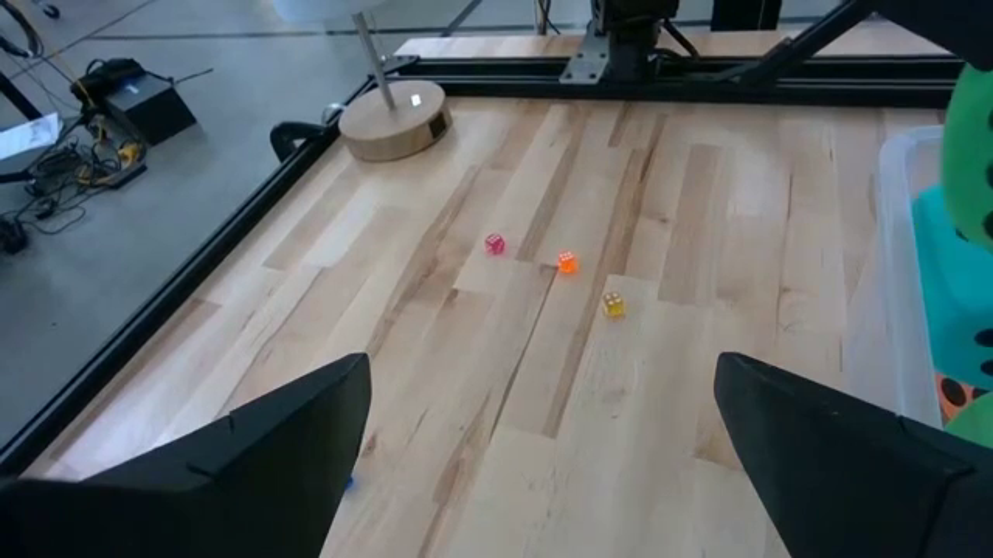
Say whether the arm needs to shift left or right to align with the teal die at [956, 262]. right
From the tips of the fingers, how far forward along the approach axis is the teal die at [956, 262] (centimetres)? 10.5
